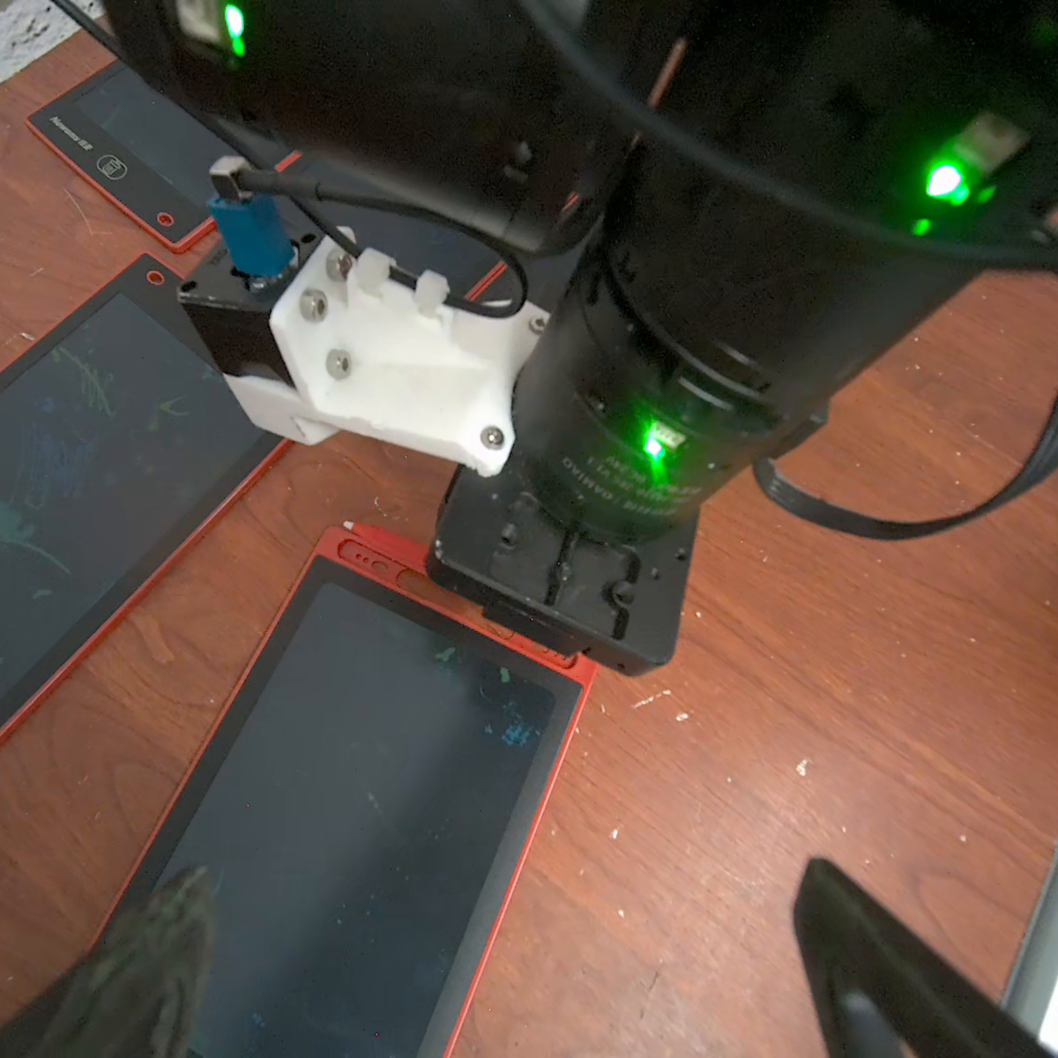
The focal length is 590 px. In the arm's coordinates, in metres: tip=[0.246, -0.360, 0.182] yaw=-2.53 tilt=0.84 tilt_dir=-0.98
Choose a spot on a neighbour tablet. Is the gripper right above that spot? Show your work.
Neighbour tablet: pixel (43, 495)
Spot straight below the gripper: (507, 822)
Offset right in the picture ≈ -0.221 m
Offset up in the picture ≈ 0.137 m
Picture right, in the arm's axes = (cos(yaw), sin(yaw)) = (cos(-2.53), sin(-2.53)) = (-0.819, -0.574)
Picture up, in the arm's axes = (-sin(yaw), cos(yaw)) = (0.574, -0.819)
Move = offset right × picture right + offset up × picture up = -0.221 × (-0.819, -0.574) + 0.137 × (0.574, -0.819) = (0.260, 0.015) m
Goal = tip + move = (0.246, -0.360) + (0.260, 0.015) = (0.506, -0.345) m
Distance to move = √(0.260² + 0.015²) = 0.260 m
Lined up (within 0.02 m)? 0.260 ≥ 0.02, so no
